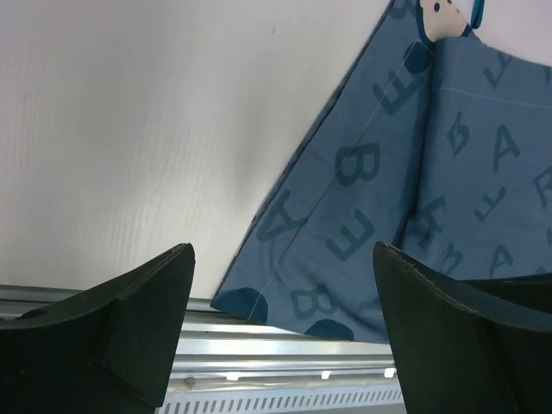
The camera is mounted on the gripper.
Give me the direct distance from the point at (59, 112) to the point at (285, 123). (in centimeters) Digits only. -> 19.2
Give me the depth of the point at (329, 102). (in centimeters) Digits only. -> 33.7
what depth is the point at (285, 123) at
(in centimeters) Digits only. -> 32.9
